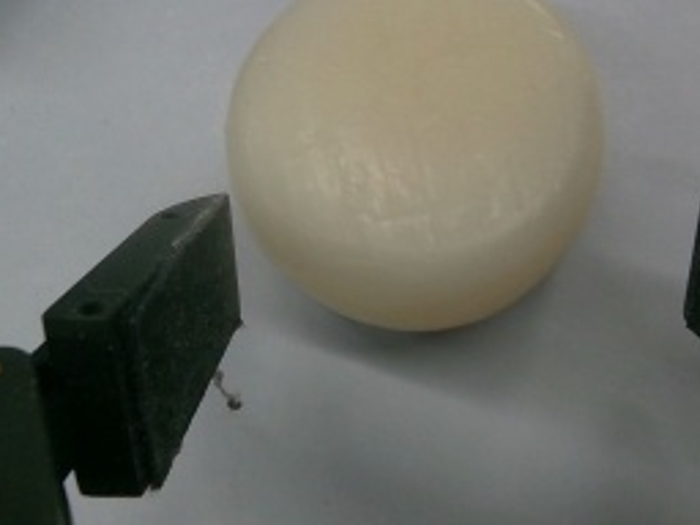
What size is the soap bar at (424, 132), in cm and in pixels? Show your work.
Physical size ≈ 6.0 cm
Opposite edges: (285, 272), (548, 9)
Size in the image = √((548 - 285)² + (272 - 9)²) = 372 px
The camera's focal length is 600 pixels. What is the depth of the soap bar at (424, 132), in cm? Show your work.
Depth = focal length × physical size / size in the image = 600 × 6.0 / 372 = 9.7 cm
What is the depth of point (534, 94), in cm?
9.2
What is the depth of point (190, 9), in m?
0.15
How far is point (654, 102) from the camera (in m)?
0.12
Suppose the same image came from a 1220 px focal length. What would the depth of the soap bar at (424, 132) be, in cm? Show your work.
Depth = focal length × physical size / size in the image = 1220 × 6.0 / 372 = 19.7 cm
